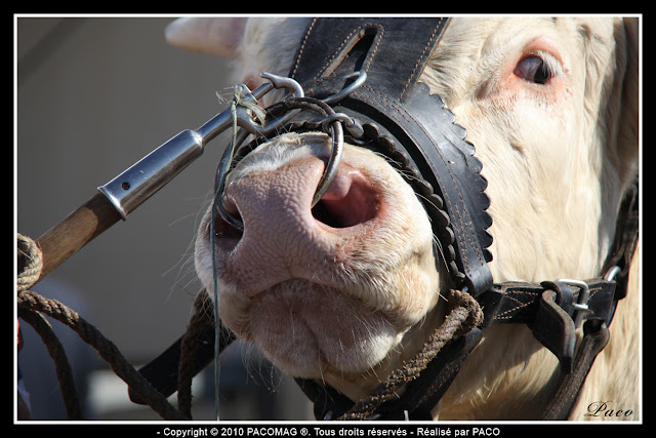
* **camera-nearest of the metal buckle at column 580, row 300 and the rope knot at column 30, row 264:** The rope knot.
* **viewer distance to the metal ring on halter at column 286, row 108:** 76.8 cm.
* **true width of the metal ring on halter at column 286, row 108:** 8.2 cm.
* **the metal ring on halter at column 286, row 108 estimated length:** 11.9 cm.
